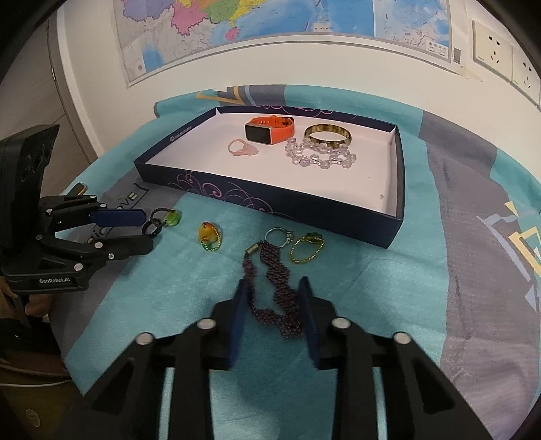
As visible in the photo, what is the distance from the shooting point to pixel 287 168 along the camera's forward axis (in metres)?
0.206

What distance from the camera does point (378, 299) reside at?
114 millimetres

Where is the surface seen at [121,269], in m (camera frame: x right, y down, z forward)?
(-0.137, 0.033, 0.150)

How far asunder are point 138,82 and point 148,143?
408mm

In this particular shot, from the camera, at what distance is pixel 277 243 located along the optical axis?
0.151 m

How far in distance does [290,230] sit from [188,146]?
0.713 feet

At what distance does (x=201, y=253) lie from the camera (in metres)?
0.153

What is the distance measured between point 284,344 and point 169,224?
139 mm

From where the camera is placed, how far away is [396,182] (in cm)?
16.9

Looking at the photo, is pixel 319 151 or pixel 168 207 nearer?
pixel 168 207

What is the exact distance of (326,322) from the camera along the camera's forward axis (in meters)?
0.081

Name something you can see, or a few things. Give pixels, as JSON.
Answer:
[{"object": "silver ring", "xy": [278, 235]}, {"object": "gold ring", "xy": [307, 246]}, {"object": "purple beaded bracelet", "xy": [276, 294]}]

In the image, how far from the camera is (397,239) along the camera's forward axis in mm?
139

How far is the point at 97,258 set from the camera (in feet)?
0.359

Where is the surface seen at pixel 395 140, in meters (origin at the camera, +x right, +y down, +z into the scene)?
(0.154, -0.117, 0.206)

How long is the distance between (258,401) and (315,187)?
0.173 meters

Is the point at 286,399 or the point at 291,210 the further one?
the point at 291,210

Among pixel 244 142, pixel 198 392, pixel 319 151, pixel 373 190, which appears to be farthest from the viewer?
pixel 244 142
